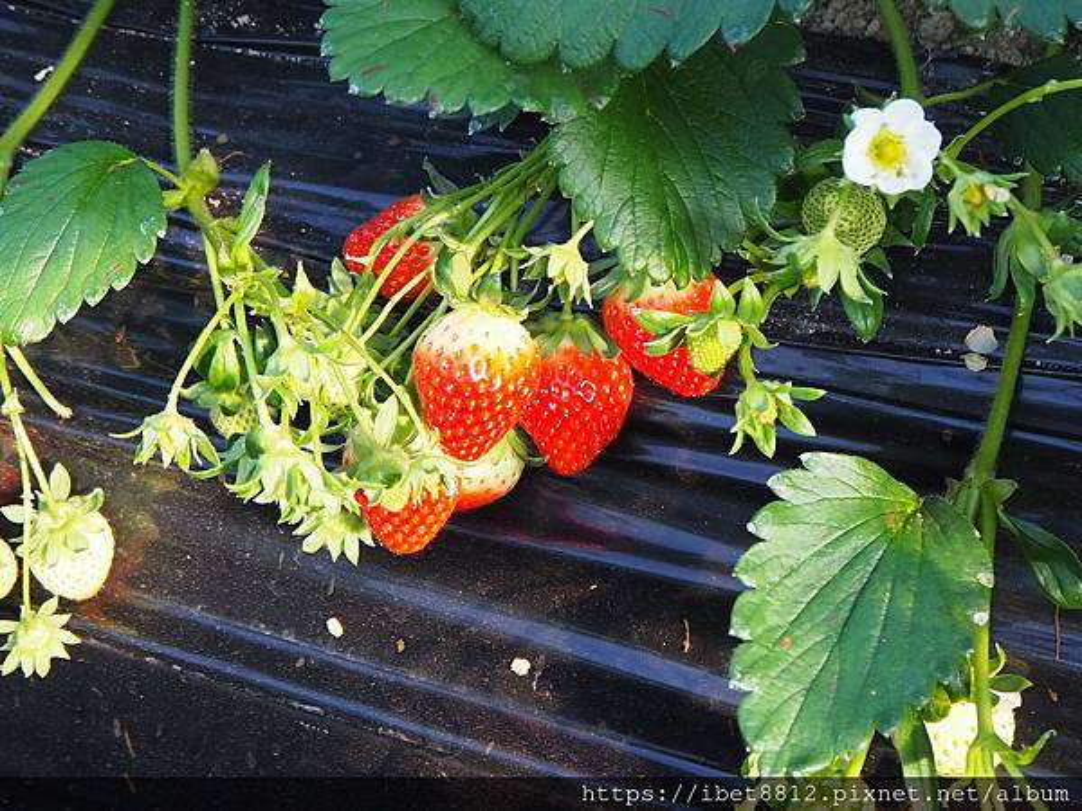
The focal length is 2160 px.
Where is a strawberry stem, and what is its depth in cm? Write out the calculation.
Pixel: (989, 507)
Edge pixels: (983, 772), (1032, 172)
Apparent size = √((1032 - 983)² + (772 - 172)²) = 602 px
True size ≈ 15.8 cm
Depth = focal length × true size / apparent size = 2160 × 15.8 / 602 = 56.7 cm
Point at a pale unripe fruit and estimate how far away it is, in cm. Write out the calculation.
Pixel: (852, 215)
Edge pixels: (805, 197), (884, 229)
Apparent size = √((884 - 805)² + (229 - 197)²) = 85 px
True size ≈ 2.1 cm
Depth = focal length × true size / apparent size = 2160 × 2.1 / 85 = 53.4 cm
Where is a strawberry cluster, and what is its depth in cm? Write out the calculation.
Pixel: (442, 363)
Edge pixels: (134, 433), (799, 282)
Apparent size = √((799 - 134)² + (433 - 282)²) = 682 px
True size ≈ 17.7 cm
Depth = focal length × true size / apparent size = 2160 × 17.7 / 682 = 56.1 cm
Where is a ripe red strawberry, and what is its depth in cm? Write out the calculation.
Pixel: (577, 402)
Edge pixels: (561, 474), (592, 327)
Apparent size = √((592 - 561)² + (474 - 327)²) = 150 px
True size ≈ 4.1 cm
Depth = focal length × true size / apparent size = 2160 × 4.1 / 150 = 59.0 cm
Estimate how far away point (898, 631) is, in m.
0.51
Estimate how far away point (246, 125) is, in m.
0.67
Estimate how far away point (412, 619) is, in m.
0.62
